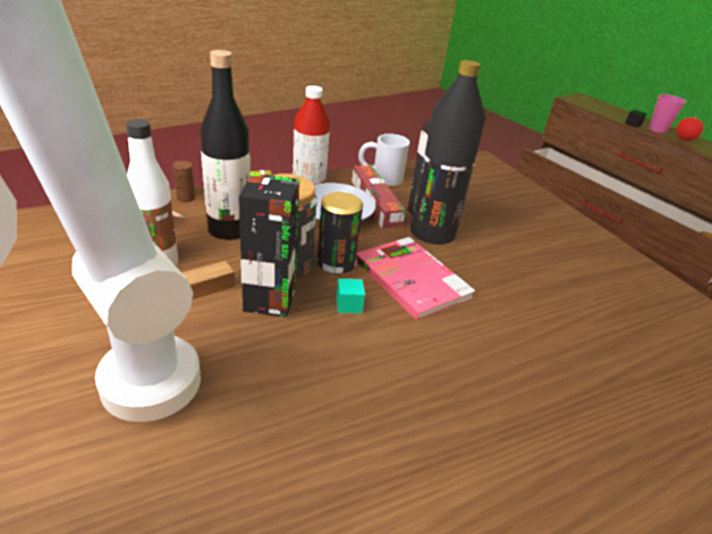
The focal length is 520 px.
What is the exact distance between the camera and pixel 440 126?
2.775ft

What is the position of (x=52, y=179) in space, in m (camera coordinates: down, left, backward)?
(-0.071, 0.245, -0.423)

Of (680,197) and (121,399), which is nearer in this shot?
(121,399)

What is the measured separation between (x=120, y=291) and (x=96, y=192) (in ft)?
0.324

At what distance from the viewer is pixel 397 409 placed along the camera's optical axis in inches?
25.52

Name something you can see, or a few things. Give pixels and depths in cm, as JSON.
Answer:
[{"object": "mug", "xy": [389, 158], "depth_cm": 110.0}, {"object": "box", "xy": [381, 196], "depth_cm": 101.1}, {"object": "bottle", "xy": [449, 159], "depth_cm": 86.5}]

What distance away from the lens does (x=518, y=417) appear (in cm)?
65.8

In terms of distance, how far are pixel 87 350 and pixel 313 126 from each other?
22.20 inches

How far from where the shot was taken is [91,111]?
410mm

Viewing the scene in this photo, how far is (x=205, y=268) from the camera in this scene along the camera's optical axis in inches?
31.05

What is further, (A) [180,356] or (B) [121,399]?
(A) [180,356]

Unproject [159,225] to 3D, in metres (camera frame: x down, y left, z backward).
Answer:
(-0.062, 0.289, -0.769)

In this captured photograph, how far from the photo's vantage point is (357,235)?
0.830 metres

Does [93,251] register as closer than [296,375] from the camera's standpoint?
Yes

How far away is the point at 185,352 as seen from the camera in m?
0.643

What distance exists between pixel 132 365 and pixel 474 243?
2.095 ft

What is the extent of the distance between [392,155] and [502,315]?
17.44 inches

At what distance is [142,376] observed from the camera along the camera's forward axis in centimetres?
58.4
